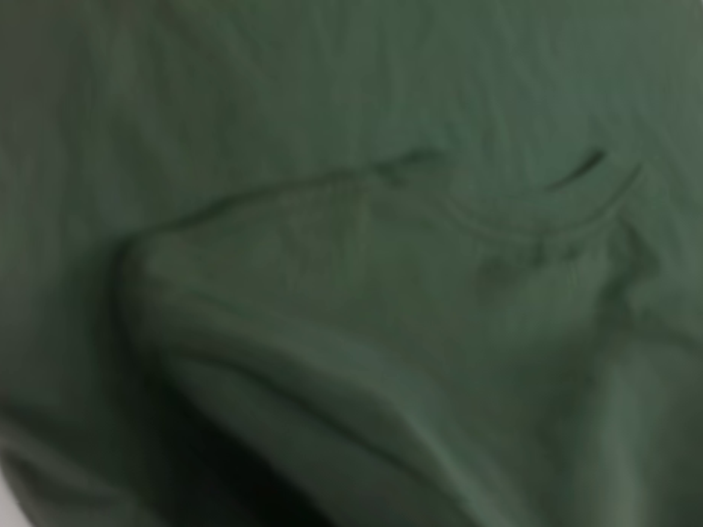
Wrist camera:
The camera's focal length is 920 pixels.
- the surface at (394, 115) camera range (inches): 15.0
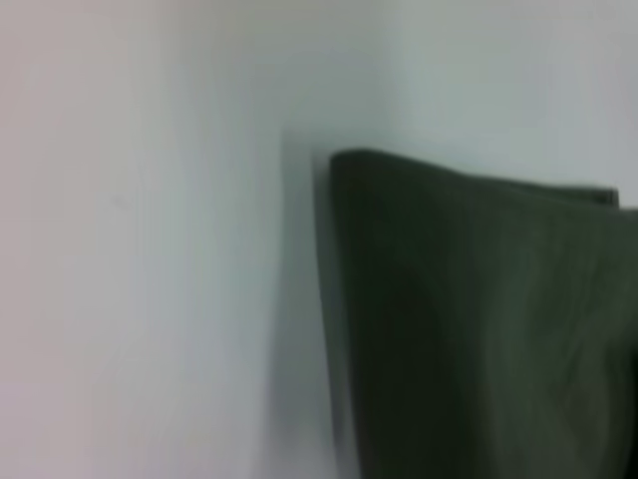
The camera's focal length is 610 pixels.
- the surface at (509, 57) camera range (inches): 13.6
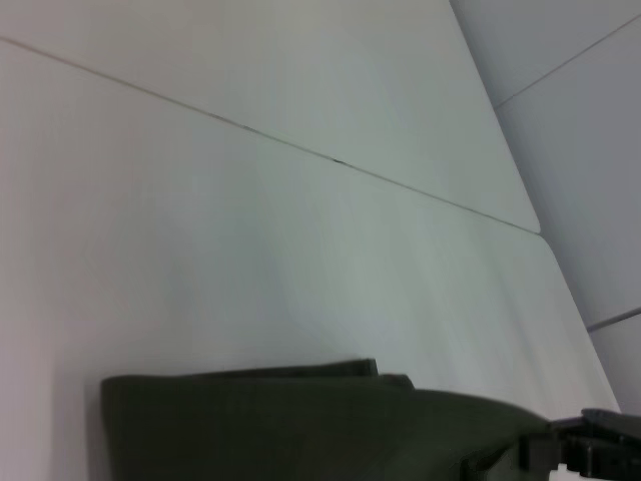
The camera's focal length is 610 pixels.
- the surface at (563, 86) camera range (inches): 36.1
